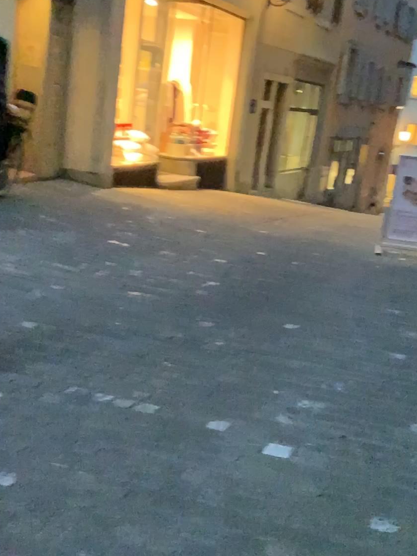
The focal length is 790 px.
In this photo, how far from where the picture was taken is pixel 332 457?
2.94 m

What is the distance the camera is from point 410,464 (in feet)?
9.68

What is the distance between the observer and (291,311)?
4975mm

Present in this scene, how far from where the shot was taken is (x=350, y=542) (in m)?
2.35

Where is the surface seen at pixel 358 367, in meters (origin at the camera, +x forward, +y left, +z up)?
(4.01, -0.76, -0.46)

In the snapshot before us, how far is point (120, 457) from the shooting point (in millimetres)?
2766

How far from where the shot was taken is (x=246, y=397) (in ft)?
11.3

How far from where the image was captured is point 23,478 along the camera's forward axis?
2529 millimetres

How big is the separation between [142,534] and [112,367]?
141 centimetres

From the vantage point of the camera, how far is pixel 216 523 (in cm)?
239

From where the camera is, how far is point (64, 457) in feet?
8.91

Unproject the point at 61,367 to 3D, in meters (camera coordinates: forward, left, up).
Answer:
(3.56, 0.67, -0.41)

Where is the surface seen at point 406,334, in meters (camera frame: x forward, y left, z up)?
(4.80, -1.20, -0.34)
